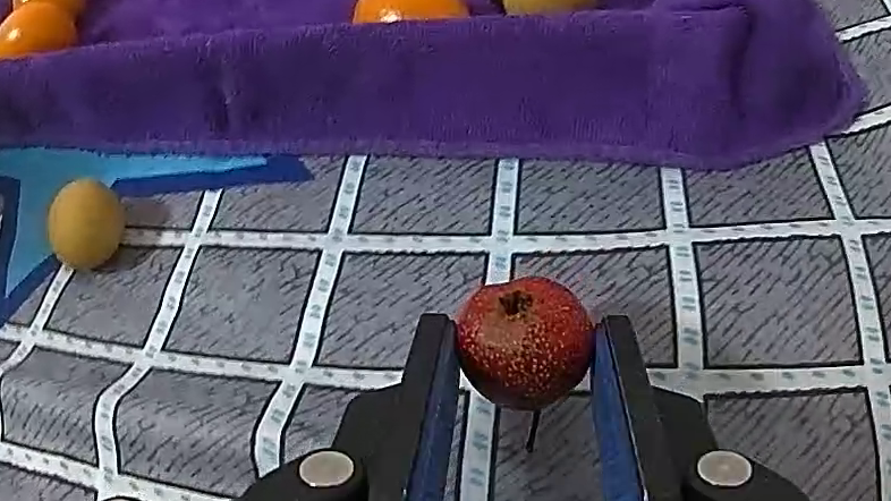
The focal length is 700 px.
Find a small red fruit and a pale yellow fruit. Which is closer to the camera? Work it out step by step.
Small red fruit: pixel (525, 331), depth ≈ 11.1 cm
Pale yellow fruit: pixel (85, 224), depth ≈ 16.4 cm
Compare the depths: 11.1 < 16.4
Closer to the camera: small red fruit
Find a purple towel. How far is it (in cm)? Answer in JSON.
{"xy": [709, 56], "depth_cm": 16.7}
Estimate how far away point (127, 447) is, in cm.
13.3
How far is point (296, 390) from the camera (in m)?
0.143
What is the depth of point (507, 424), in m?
0.134
